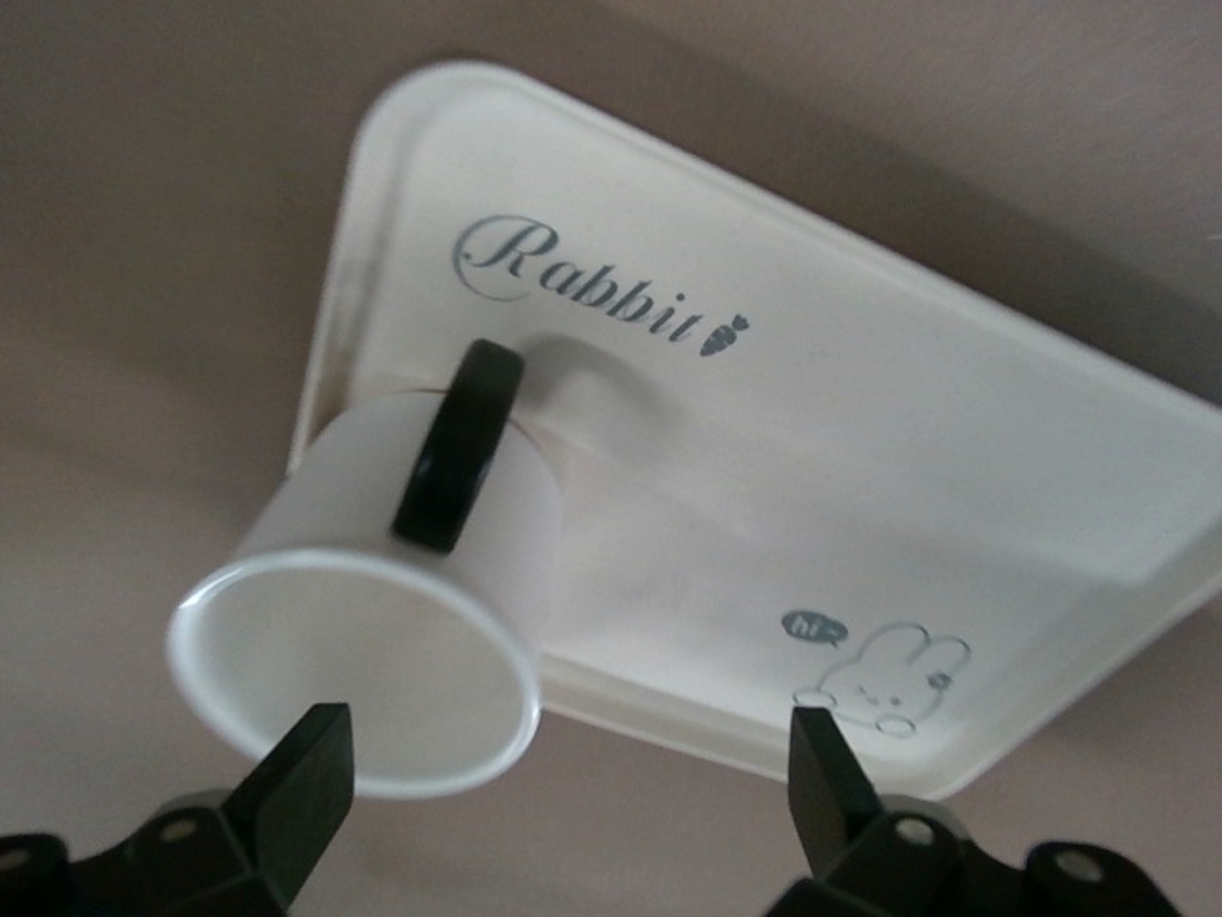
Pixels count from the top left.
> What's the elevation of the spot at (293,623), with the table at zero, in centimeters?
6.1 centimeters.
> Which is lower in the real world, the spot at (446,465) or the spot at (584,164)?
The spot at (584,164).
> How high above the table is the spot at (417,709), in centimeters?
6.5 centimeters.
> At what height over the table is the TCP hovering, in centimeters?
10.9 centimeters.
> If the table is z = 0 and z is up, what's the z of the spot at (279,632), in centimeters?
6.6 centimeters.
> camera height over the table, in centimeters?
20.9 centimeters.
